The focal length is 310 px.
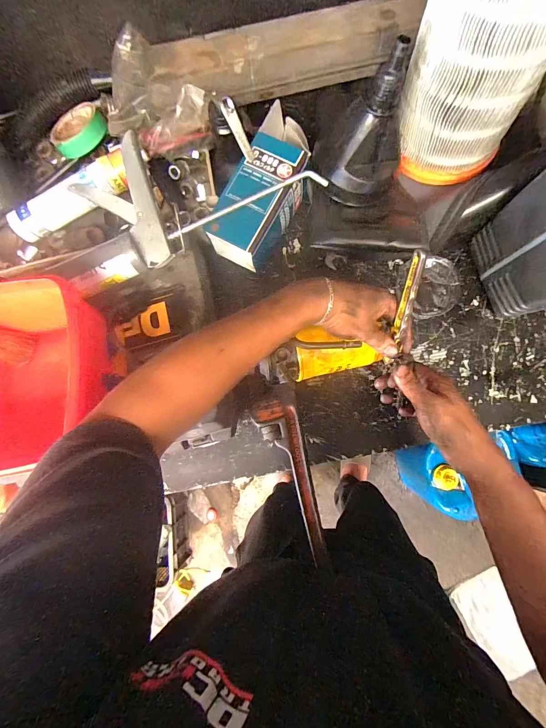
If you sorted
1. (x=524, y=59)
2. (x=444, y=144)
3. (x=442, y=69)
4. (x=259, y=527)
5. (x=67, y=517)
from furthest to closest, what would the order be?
(x=259, y=527) > (x=444, y=144) > (x=442, y=69) > (x=524, y=59) > (x=67, y=517)

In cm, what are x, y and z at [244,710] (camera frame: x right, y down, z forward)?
(-1.7, 20.4, 18.1)

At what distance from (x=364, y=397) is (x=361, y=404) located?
1.0 centimetres

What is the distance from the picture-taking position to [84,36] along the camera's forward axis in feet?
1.449

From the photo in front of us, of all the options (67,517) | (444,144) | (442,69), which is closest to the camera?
(67,517)

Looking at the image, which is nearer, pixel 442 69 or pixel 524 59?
pixel 524 59

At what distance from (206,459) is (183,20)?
65.4cm

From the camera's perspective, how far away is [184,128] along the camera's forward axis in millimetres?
440

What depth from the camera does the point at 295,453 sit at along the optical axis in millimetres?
446

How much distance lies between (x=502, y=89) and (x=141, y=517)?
563 millimetres

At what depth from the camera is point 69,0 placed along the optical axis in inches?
16.14

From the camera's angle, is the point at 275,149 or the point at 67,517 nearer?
the point at 67,517

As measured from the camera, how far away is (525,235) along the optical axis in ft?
1.178

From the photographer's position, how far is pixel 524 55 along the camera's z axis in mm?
313

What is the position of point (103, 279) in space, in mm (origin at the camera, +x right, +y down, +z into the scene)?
(-217, -109, 395)

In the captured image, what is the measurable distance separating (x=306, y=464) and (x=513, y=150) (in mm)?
610

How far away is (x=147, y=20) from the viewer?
44.0 centimetres

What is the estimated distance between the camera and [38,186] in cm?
52.9

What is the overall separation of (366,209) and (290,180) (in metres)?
0.129

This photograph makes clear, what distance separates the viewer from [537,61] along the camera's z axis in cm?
31.9

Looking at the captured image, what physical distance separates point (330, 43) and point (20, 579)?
0.673 metres

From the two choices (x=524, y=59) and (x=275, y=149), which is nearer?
(x=524, y=59)

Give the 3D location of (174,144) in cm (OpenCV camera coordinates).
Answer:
(-14.5, -32.4, 45.5)
